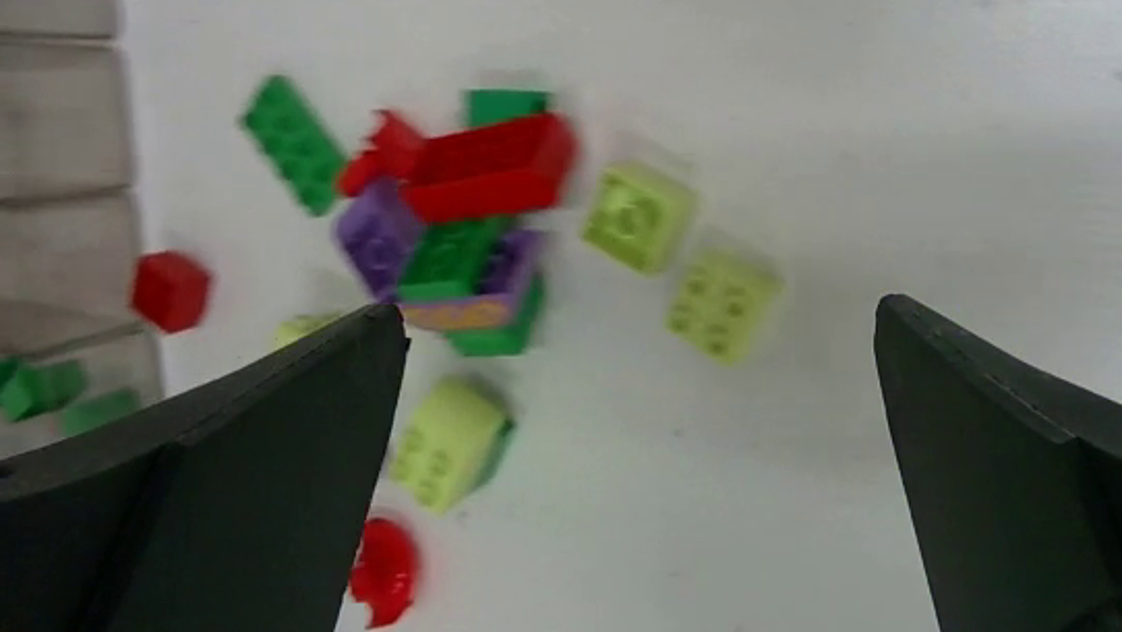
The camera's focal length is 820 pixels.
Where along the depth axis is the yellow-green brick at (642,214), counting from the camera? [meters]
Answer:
0.298
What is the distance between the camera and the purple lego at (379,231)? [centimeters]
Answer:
35.4
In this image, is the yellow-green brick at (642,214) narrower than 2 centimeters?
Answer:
No
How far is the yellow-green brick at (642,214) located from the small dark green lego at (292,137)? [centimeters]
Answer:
18.9
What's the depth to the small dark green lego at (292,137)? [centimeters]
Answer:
38.1
